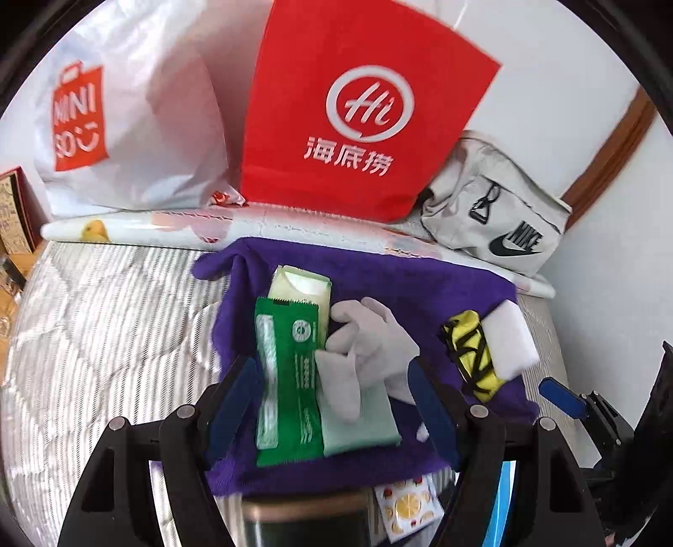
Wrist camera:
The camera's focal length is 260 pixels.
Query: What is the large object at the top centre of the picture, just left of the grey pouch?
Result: a red paper bag
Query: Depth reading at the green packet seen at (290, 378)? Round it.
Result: 18 cm
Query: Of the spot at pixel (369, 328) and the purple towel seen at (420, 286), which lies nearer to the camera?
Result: the spot at pixel (369, 328)
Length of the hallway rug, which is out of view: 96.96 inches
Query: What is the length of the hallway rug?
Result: 96.96 inches
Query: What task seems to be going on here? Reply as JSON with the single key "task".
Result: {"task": "picking up or sorting small items lying on a cloth on a bed"}
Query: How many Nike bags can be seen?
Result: one
